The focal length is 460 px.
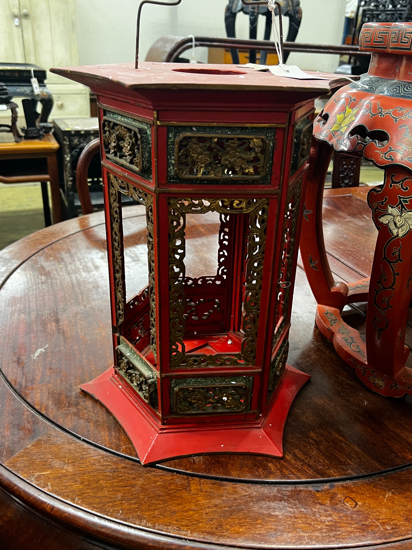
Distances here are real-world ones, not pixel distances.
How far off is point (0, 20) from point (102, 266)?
2.99 metres

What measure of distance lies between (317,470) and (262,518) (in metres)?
0.11

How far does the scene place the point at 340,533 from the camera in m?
0.54

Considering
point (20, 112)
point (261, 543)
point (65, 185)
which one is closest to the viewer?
point (261, 543)

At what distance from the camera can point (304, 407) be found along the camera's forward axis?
76 centimetres

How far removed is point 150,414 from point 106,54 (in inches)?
164

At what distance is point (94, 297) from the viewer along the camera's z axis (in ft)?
3.48

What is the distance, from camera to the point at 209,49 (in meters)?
4.17

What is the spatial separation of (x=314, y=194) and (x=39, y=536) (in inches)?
29.4

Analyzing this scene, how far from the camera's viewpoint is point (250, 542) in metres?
0.52

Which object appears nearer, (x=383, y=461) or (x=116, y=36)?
(x=383, y=461)

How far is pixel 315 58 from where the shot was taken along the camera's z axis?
198 inches

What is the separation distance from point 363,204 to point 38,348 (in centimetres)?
124

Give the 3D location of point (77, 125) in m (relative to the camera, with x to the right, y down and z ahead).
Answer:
(-0.79, -0.92, 2.82)

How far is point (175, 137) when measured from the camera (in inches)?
20.3

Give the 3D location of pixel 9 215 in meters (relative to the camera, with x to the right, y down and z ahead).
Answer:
(-1.47, -0.45, 3.44)

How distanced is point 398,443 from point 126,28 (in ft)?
14.2

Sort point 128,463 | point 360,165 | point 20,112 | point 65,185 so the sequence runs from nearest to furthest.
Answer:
1. point 128,463
2. point 360,165
3. point 65,185
4. point 20,112

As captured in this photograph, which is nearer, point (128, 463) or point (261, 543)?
point (261, 543)

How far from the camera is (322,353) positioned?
91 cm

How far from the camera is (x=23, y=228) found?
10.4ft

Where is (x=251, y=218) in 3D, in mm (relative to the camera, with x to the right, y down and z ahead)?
(56, -70, 572)

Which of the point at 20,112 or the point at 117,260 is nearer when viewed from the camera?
the point at 117,260
